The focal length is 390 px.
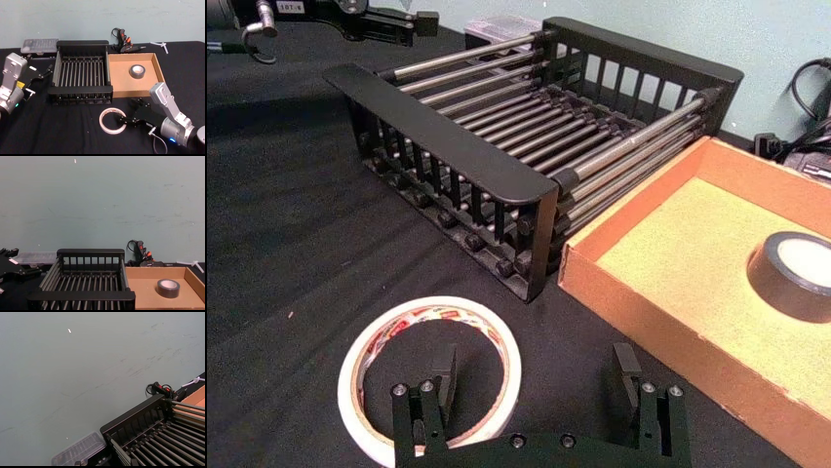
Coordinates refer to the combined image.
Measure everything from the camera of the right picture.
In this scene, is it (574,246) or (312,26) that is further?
(312,26)

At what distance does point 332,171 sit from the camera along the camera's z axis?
340mm

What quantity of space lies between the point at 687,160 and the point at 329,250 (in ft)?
0.94

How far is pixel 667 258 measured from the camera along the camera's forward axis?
0.28 m

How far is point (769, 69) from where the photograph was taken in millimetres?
377

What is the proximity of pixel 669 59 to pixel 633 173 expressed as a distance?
0.14 meters

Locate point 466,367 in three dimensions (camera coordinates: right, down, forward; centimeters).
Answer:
(-3.0, 7.0, 21.0)

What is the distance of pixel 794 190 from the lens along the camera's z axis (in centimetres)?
30.5

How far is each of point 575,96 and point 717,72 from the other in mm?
155

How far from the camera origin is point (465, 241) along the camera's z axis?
26.8cm

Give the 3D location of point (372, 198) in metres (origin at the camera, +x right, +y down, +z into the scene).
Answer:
(-0.122, -0.033, 0.314)

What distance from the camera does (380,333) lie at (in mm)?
214

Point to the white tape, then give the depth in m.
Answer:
[436,310], 0.229 m

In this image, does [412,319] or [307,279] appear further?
[307,279]

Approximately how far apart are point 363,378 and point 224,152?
289mm

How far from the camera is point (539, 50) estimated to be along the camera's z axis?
1.373ft

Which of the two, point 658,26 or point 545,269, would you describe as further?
point 658,26

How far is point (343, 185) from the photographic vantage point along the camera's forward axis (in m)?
0.33
